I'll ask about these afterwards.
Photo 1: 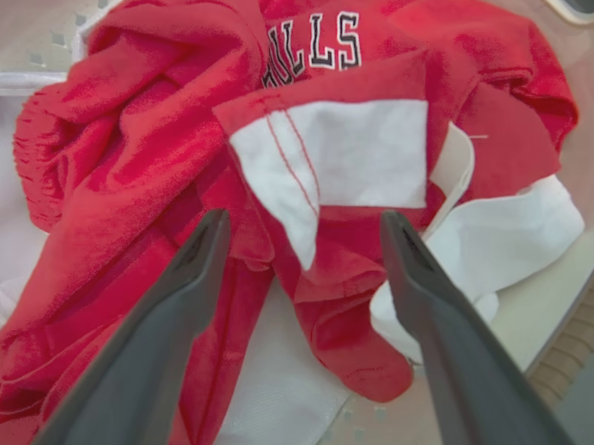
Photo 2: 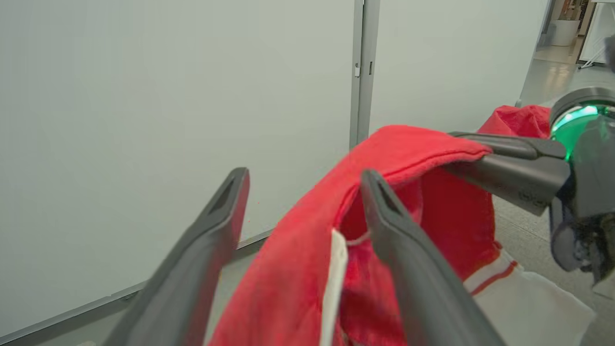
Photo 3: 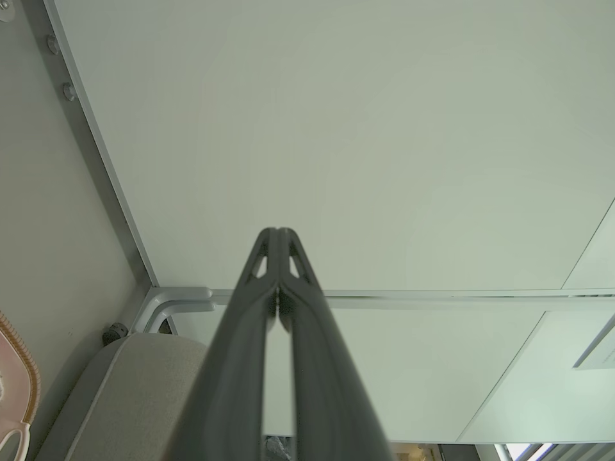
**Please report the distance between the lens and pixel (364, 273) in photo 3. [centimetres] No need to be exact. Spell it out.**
Ninety-one centimetres.

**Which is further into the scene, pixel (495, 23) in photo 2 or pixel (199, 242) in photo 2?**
Pixel (495, 23) in photo 2.

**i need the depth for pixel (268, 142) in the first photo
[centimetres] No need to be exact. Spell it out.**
Twelve centimetres.

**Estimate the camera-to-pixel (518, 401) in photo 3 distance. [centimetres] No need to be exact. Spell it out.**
One hundred twenty-one centimetres.

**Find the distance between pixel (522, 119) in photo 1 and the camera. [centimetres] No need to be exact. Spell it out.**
Fourteen centimetres.

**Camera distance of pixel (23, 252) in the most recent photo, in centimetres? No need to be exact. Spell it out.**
Fifty-three centimetres.

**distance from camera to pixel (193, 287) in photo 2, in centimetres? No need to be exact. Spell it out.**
Seven centimetres.

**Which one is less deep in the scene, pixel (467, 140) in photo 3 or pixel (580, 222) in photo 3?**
Pixel (467, 140) in photo 3.

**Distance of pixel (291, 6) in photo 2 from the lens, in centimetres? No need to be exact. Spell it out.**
Sixty-three centimetres.

